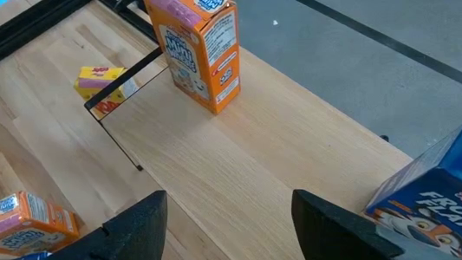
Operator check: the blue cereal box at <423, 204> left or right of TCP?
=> Right
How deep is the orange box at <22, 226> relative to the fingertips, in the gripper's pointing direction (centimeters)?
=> 18.1 cm
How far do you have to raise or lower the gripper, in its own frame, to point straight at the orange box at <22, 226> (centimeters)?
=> 14.1 cm down
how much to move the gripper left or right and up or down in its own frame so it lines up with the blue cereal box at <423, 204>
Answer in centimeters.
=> 12.8 cm to the right and 3.8 cm down
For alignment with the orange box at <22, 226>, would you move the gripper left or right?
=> Left
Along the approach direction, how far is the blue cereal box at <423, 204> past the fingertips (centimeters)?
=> 6.0 cm
